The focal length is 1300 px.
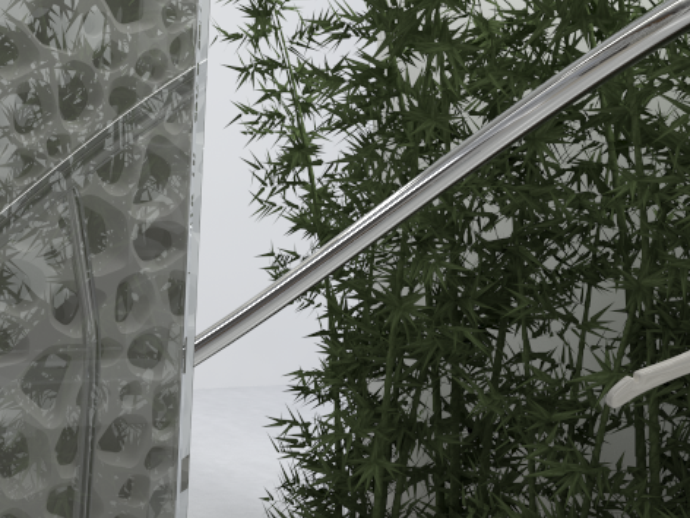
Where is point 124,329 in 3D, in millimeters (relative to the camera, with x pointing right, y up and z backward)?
(-276, -89, -1611)

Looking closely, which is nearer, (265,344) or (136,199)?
(136,199)

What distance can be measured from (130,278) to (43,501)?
0.96ft

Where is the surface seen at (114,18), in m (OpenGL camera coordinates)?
(-0.28, 0.30, -1.57)

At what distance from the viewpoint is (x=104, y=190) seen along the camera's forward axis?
158 cm

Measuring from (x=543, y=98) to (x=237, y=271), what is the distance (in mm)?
7617

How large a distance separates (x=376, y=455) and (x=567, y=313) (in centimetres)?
78

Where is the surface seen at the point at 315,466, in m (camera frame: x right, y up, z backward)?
(-0.11, -0.72, -4.57)

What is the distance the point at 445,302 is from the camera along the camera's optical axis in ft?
14.5

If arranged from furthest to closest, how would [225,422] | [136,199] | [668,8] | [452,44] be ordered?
[225,422]
[452,44]
[668,8]
[136,199]

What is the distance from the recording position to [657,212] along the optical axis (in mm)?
3959

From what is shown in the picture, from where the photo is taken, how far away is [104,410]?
5.26ft

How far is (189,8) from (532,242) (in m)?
2.87

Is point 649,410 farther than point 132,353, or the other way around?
point 649,410

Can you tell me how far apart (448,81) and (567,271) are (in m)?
0.77

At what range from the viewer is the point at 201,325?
9.69m

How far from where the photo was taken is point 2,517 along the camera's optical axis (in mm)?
1532

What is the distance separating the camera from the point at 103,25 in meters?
1.56

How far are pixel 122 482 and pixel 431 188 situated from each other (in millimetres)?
1124

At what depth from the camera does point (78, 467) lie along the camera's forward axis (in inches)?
62.5

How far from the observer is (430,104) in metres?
3.96

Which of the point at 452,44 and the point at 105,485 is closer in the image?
the point at 105,485

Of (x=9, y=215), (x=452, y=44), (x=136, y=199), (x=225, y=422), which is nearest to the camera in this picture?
(x=9, y=215)
